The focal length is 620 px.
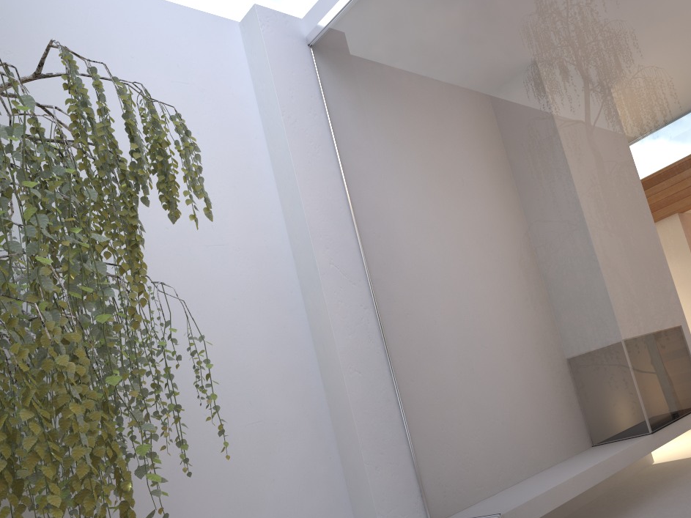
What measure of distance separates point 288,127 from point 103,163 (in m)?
1.79

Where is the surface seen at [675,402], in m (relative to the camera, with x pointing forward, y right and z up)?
(2.01, 1.19, -0.52)

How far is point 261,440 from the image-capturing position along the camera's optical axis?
9.91 ft

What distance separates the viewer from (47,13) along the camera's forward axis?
3.28 metres

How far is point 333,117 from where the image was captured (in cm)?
369

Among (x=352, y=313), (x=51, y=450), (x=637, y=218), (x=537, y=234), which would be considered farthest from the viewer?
(x=352, y=313)

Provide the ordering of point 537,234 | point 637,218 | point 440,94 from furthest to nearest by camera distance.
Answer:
point 440,94, point 537,234, point 637,218

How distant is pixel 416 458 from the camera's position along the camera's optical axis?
3162 mm

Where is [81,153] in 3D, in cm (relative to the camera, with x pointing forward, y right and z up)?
(179, -63, 25)

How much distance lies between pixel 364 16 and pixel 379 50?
0.77ft

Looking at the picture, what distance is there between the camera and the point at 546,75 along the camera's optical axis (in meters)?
2.49

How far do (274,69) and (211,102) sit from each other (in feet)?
1.21

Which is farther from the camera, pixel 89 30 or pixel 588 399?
pixel 89 30

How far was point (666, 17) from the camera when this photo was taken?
2.06 metres

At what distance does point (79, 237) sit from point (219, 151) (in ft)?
6.31

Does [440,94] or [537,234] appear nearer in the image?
[537,234]

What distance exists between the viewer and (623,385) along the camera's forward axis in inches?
86.2

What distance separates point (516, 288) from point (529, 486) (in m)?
0.89

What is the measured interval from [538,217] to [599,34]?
0.75 m

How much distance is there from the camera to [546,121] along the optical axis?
249 centimetres

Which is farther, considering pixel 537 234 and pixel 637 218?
pixel 537 234

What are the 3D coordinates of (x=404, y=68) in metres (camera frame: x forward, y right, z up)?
(3.20, 0.28, 0.95)

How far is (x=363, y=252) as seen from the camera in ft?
11.5
